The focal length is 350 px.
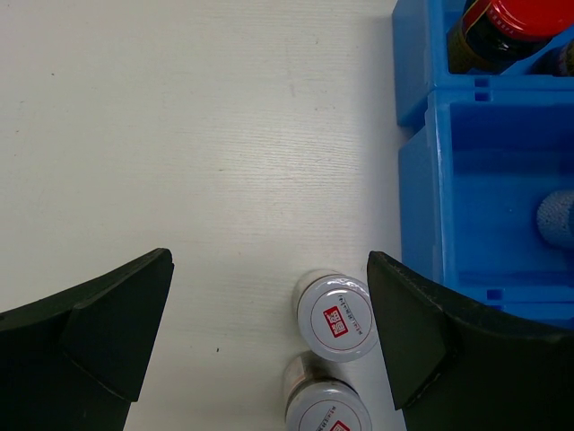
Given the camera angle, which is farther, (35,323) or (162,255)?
(162,255)

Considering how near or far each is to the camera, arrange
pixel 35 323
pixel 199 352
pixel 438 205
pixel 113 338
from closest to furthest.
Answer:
pixel 35 323, pixel 113 338, pixel 438 205, pixel 199 352

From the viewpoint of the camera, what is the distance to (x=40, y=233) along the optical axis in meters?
0.35

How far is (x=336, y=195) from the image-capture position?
35.7cm

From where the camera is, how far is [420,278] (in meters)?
0.11

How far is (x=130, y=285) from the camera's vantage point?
0.373 ft

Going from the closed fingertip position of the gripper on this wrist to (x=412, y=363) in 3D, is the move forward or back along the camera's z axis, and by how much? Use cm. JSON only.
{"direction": "back", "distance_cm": 5.3}

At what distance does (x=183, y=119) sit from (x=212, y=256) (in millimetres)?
143

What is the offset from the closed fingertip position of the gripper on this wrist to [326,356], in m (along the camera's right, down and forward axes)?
(0.038, 0.082, 0.104)

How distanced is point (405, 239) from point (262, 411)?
216 mm

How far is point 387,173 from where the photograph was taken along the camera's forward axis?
36.0 centimetres

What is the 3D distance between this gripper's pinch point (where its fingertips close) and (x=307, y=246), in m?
0.20

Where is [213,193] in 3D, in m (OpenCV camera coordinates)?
(-0.067, -0.025, 0.354)

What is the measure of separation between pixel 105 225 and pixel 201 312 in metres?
0.13

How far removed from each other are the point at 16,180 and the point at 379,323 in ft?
1.26

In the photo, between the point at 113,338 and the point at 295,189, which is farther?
the point at 295,189

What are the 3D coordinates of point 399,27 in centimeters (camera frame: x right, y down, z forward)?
(11.9, -19.0, 34.7)

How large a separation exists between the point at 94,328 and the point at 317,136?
0.997 feet

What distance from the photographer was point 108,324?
10.0cm

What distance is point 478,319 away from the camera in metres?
0.07

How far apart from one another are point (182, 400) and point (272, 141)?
0.27 metres

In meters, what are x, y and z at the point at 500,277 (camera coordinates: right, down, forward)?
(0.220, 0.058, 0.347)

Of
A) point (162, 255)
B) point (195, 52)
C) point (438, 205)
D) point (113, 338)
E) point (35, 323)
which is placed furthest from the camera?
point (195, 52)

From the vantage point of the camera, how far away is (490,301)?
24.1cm

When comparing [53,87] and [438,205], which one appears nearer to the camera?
[438,205]

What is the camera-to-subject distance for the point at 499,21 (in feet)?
0.78

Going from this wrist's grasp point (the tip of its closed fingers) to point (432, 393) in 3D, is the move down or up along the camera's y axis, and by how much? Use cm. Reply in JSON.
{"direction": "down", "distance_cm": 2.5}
